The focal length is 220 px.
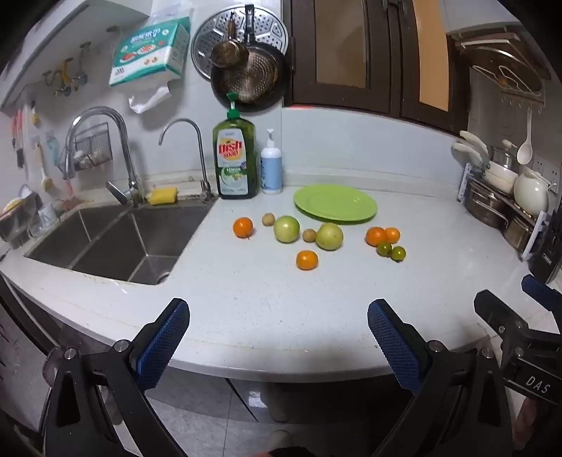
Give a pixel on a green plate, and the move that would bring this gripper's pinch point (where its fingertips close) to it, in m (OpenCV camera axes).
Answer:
(335, 204), offset (0.154, -0.126, 0.428)

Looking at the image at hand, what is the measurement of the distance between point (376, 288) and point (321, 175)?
44.6 centimetres

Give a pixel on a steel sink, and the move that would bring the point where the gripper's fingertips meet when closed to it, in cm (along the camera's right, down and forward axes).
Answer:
(116, 239), offset (-51.9, -3.2, 42.0)

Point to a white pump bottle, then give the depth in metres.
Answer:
(271, 169), 0.574 metres

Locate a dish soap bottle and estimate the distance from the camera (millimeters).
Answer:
(234, 165), 536 millimeters

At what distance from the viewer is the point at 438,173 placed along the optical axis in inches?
24.53

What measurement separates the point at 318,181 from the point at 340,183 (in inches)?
2.91

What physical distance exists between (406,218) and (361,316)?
374 millimetres

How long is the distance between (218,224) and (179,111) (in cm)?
42.6

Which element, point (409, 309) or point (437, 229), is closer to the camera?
point (409, 309)

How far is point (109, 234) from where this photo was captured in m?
0.517

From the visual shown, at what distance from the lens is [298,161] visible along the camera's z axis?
653mm

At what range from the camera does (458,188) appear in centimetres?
63.4

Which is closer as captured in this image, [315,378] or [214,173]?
[315,378]

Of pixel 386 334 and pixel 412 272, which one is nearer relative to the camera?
pixel 386 334

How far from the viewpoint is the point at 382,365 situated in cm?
20.5

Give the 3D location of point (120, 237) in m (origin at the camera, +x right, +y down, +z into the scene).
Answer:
(-0.517, -0.005, 0.569)

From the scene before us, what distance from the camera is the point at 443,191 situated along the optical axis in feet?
2.110

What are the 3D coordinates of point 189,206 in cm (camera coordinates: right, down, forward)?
(-27.1, -9.8, 61.2)

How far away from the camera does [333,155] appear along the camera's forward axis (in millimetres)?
634

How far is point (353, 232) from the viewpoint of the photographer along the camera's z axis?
45.2 cm
